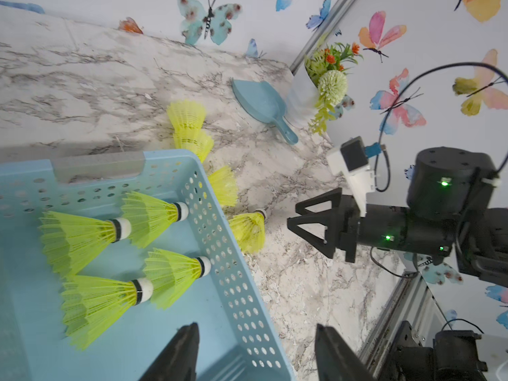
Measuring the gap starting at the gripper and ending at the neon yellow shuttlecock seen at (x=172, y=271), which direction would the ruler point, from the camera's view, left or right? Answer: left
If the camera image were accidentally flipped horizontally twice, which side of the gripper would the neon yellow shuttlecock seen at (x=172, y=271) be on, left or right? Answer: left
